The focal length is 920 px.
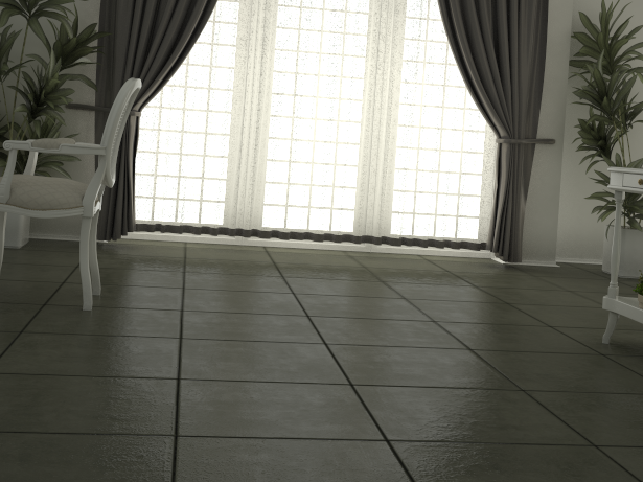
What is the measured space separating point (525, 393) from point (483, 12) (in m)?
3.97

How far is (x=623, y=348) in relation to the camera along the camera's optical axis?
13.7ft

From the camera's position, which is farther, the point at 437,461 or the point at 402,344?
the point at 402,344

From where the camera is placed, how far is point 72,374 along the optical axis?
10.2 ft

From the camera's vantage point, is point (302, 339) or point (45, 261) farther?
point (45, 261)

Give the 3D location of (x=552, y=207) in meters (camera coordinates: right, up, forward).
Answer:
(1.78, 0.26, 7.10)

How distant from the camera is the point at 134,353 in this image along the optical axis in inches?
136

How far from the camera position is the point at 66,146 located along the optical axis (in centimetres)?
402

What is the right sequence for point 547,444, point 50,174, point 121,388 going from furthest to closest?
1. point 50,174
2. point 121,388
3. point 547,444

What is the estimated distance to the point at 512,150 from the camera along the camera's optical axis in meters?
6.66

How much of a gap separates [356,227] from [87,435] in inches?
174

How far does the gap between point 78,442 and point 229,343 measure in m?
1.29

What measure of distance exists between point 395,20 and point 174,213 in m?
2.15

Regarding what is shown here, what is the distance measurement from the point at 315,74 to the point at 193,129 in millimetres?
965

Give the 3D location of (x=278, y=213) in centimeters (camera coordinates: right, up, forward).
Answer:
(-31, 20, 680)

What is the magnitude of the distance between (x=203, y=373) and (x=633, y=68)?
4.90 meters

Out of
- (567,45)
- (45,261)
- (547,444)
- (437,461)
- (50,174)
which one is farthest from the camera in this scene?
(567,45)

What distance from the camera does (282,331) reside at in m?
4.03

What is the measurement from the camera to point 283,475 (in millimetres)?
2349

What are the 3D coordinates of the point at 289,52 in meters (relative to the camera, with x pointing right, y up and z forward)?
(-0.24, 1.36, 6.61)

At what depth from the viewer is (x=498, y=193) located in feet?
22.2

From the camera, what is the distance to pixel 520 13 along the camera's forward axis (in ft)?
21.8

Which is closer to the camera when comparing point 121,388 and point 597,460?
point 597,460
